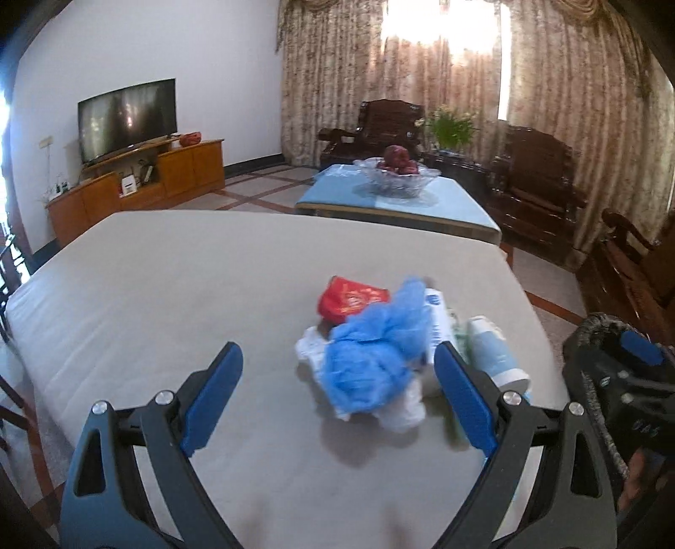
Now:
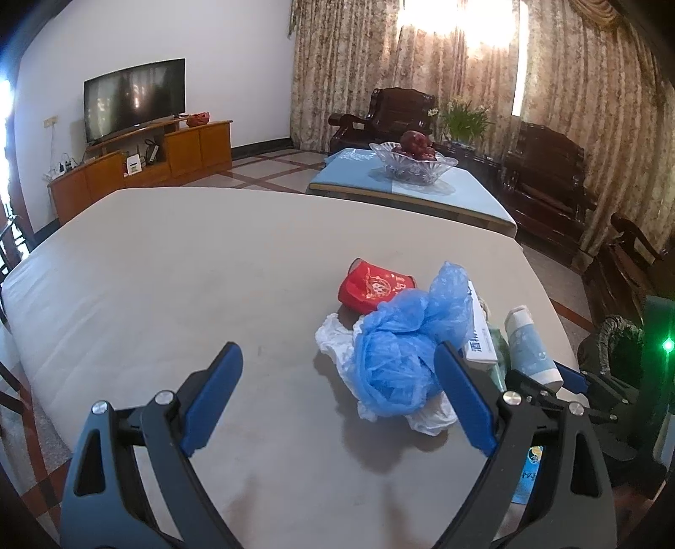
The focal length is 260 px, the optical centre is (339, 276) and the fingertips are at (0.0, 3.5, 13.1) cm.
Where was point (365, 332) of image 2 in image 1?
[333, 341]
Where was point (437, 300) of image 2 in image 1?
[397, 312]
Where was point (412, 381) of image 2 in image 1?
[372, 383]
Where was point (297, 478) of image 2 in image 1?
[280, 471]
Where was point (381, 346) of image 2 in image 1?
[344, 353]
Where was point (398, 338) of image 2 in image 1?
[361, 346]
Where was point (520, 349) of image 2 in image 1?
[480, 353]
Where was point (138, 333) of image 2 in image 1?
[139, 347]
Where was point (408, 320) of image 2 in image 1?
[371, 330]
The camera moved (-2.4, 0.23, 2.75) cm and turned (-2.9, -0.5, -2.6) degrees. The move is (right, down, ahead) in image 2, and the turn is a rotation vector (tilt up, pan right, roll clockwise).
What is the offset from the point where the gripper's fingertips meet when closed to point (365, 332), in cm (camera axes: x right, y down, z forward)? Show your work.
In image 1: (333, 341)
Lens distortion: small
Without the rotation = (333, 341) rotated by (2.9, 0.5, 2.6) degrees = (333, 327)
Parallax in x = 333 - 365 = -32 px
Pixels from centre = 333 - 339 = -6 px
Depth = (focal length · move right - pixels from centre · move ahead) / parallax = (260 · (-2.4) - (-6) · 2.75) / (-32) = (-624 - (-16.5)) / (-32) = -607.5 / (-32) = 19.0 cm
Right of the camera = (x - centre x) · depth / focal length = (365 - 339) · 19.0 / 260 = 1.9 cm
Down from the camera = (y - centre y) · depth / focal length = (332 - 276) · 19.0 / 260 = 4.1 cm
Offset = (right, down, depth) - fingertips = (1.9, 4.1, 19.0) - (0.0, 3.5, 13.1) = (1.9, 0.6, 5.9) cm
Would closing now pinch that exact spot? no
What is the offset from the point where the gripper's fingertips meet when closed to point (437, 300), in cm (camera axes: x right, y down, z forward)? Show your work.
In image 1: (397, 312)
Lens distortion: too large to triangulate
Estimated depth ≈ 18.3 cm
Right of the camera ≈ 7.3 cm
Down from the camera ≈ 1.8 cm
Offset = (right, down, depth) - fingertips = (7.3, 1.8, 18.3) - (0.0, 3.5, 13.1) = (7.3, -1.7, 5.2) cm
Would closing now pinch that exact spot? no
